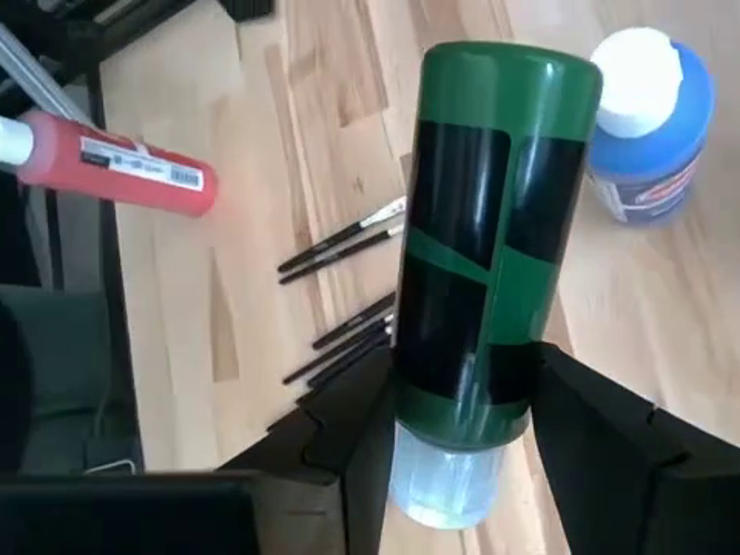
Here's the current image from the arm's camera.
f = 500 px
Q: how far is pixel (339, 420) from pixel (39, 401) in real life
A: 559 mm
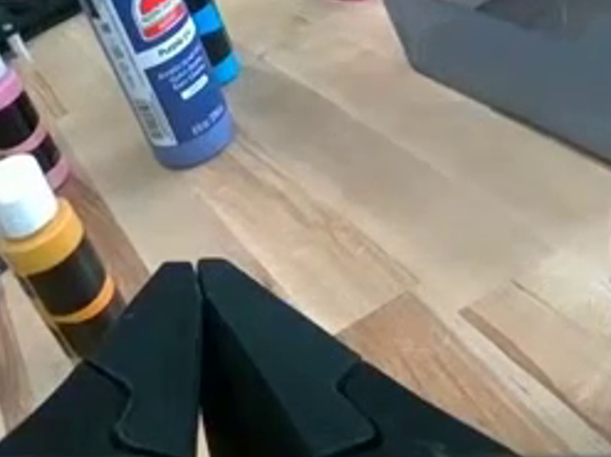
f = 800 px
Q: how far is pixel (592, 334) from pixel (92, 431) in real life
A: 264 mm
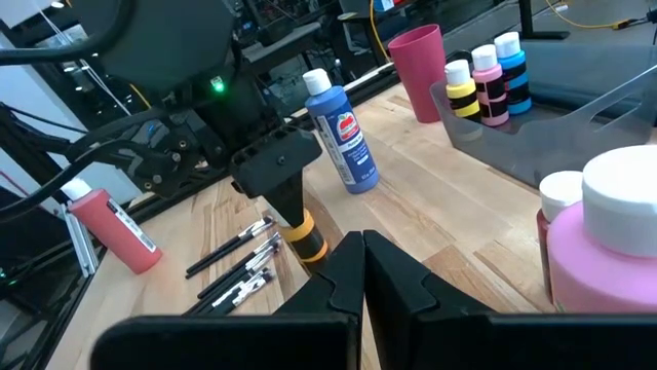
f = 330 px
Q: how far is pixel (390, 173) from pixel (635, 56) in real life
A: 281 mm
